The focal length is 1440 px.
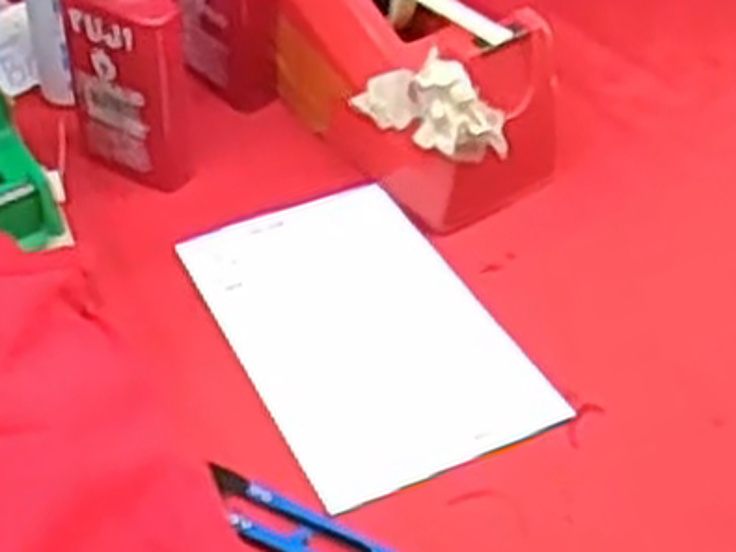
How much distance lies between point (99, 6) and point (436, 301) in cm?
19.9

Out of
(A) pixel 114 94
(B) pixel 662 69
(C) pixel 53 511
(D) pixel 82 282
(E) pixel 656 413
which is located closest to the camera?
(C) pixel 53 511

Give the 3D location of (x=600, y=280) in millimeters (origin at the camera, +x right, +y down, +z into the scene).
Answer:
(105, 2, 654)

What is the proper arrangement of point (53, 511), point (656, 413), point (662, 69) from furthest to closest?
point (662, 69) → point (656, 413) → point (53, 511)

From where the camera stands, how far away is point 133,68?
2.127ft

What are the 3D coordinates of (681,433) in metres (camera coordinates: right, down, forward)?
(0.127, 0.064, 0.587)

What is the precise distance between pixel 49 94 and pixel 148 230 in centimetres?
11.0

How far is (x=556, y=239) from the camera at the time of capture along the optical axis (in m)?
0.670

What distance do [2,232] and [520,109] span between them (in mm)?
233

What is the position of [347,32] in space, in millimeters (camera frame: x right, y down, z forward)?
(-10, -116, 686)

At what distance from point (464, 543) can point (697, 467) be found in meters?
0.100

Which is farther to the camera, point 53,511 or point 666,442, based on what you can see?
point 666,442

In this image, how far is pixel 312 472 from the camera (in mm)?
572

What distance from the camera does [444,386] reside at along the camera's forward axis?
0.608m

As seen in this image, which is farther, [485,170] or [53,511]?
[485,170]

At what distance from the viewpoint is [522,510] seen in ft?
1.845

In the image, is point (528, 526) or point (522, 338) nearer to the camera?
point (528, 526)

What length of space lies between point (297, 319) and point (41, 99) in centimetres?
20.4

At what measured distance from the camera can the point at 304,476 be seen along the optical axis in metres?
0.569

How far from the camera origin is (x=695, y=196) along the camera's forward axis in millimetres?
699

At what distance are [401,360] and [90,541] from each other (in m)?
0.208

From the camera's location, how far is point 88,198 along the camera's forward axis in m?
0.680

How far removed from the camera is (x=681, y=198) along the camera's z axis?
69.8cm
